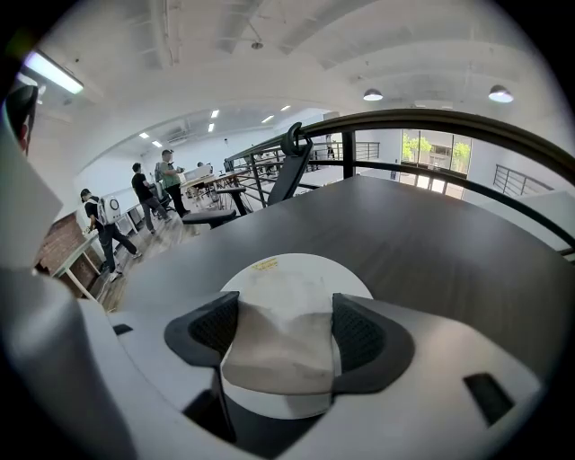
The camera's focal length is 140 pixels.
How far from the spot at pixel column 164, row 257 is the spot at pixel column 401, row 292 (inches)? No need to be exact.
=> Somewhere around 16 inches.
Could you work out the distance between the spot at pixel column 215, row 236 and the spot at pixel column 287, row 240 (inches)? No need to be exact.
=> That's roughly 6 inches.
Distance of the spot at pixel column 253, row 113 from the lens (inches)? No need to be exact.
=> 209 inches or so.
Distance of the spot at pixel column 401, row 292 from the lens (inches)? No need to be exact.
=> Somewhere near 5 inches.
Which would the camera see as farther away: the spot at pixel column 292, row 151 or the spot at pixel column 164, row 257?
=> The spot at pixel column 292, row 151.
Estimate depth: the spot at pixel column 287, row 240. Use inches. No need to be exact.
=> That's 9 inches.
